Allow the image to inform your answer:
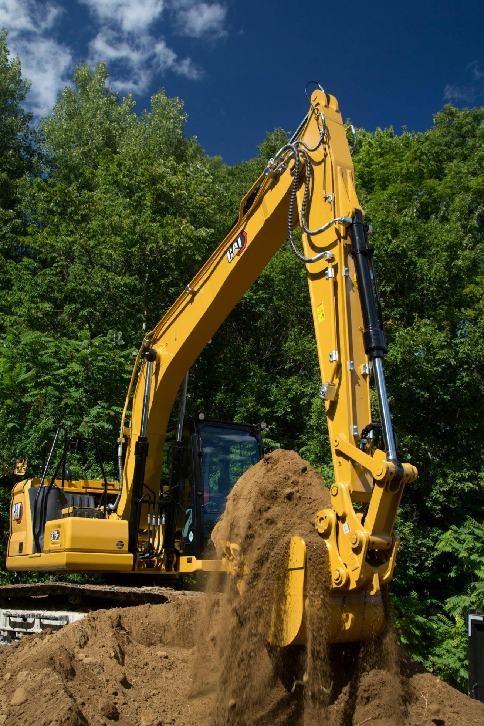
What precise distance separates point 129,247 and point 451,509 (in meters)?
9.97

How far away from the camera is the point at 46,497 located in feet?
23.7

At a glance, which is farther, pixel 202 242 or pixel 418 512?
pixel 202 242

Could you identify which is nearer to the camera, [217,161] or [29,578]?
[29,578]

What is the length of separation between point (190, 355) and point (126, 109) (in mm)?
20851

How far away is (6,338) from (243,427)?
24.2 ft

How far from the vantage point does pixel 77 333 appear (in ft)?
50.0

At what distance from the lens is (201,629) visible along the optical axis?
4.81 meters

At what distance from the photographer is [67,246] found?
53.8ft

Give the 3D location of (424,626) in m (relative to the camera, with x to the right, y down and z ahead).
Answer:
(2.85, 4.12, 9.49)

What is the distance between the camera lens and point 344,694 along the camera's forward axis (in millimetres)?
3961

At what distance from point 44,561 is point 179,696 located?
2.54m

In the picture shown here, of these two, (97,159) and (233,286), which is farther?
(97,159)

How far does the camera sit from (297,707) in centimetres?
412

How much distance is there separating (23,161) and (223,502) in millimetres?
21685

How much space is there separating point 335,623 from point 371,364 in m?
1.78

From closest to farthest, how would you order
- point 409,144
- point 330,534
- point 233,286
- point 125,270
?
point 330,534 < point 233,286 < point 125,270 < point 409,144

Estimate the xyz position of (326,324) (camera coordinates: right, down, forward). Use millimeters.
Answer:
(635, -286, 4718)

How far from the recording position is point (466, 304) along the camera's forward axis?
13.6 m

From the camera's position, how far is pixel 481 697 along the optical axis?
15.1ft

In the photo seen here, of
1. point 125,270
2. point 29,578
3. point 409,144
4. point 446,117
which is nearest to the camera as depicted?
point 29,578

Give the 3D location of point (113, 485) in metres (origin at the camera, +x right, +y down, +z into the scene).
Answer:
(-1.75, 1.66, 8.31)

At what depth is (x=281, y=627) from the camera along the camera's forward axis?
12.9 ft
